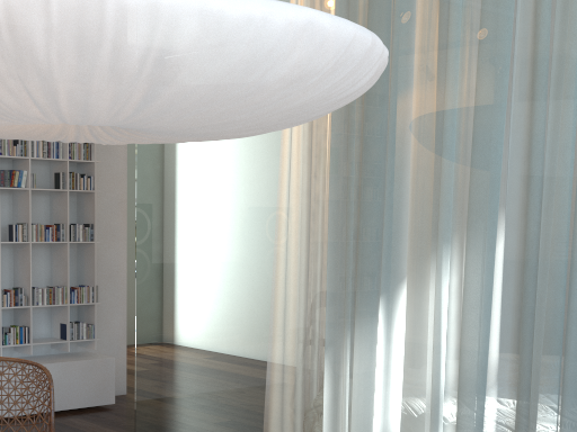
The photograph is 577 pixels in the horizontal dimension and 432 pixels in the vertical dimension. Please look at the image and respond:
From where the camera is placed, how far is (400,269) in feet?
10.4

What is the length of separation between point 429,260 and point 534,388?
20.6 inches

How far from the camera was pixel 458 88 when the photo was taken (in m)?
3.02

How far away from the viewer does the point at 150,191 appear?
4197 mm

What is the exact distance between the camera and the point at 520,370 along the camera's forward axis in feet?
9.28

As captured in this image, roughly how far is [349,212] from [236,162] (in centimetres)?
63

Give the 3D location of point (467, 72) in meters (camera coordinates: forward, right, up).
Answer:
(3.00, 0.52, 0.41)

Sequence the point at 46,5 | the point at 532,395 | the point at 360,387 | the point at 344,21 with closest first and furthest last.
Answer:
1. the point at 46,5
2. the point at 344,21
3. the point at 532,395
4. the point at 360,387

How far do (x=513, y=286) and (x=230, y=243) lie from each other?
128cm

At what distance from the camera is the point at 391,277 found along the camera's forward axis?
10.5ft

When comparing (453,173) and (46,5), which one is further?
(453,173)

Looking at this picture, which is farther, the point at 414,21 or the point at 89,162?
the point at 89,162

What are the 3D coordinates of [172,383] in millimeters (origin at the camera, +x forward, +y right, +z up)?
(4070, -479, -691)

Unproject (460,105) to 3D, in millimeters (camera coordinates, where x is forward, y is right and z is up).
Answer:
(3015, 504, 321)

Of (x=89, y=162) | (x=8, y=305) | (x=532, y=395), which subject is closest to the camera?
(x=532, y=395)

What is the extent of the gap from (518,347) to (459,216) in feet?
1.42

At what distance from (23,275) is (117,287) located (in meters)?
0.80

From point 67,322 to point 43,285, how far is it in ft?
1.03

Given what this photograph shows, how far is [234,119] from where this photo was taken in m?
2.19

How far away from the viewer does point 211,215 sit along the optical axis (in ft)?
12.8

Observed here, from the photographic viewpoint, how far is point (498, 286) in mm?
2891

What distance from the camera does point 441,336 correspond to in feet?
9.97
